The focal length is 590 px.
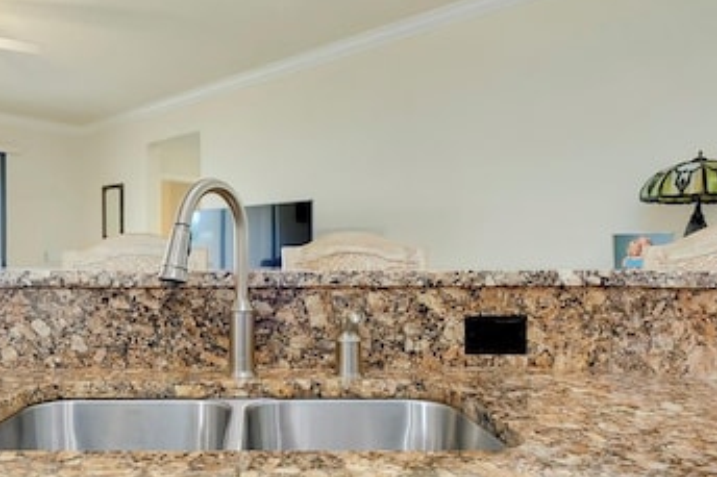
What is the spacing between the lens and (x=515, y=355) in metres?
1.18

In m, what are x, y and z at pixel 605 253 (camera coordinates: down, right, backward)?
(0.08, 1.16, -3.13)

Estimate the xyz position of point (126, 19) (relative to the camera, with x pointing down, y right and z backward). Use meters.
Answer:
(-1.35, -1.45, -3.48)

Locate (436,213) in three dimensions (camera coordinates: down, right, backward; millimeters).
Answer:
(-143, 433, -3693)

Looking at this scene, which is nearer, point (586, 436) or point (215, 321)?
point (586, 436)

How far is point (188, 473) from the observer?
1.80 feet

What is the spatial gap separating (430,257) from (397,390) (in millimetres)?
2591

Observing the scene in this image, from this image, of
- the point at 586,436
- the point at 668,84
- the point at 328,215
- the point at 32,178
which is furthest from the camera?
the point at 32,178

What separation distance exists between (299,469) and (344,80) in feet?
12.5

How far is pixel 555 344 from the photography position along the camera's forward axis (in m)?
1.19

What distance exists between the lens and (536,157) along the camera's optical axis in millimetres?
3356

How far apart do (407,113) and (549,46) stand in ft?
2.86

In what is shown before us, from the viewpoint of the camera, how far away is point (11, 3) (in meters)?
3.13

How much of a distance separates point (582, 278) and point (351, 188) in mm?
2974

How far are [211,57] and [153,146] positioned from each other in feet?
5.46

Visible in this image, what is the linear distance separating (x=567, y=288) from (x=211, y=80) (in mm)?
4149

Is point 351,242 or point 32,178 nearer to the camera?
point 351,242

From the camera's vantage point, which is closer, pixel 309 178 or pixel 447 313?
pixel 447 313

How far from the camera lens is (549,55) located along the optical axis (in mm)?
3349

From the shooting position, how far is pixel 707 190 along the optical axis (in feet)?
8.29

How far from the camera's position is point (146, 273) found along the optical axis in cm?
108

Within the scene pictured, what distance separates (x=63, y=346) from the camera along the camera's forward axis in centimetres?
106

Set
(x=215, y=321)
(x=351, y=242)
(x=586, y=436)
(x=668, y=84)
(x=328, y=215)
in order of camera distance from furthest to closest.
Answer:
(x=328, y=215) → (x=668, y=84) → (x=351, y=242) → (x=215, y=321) → (x=586, y=436)
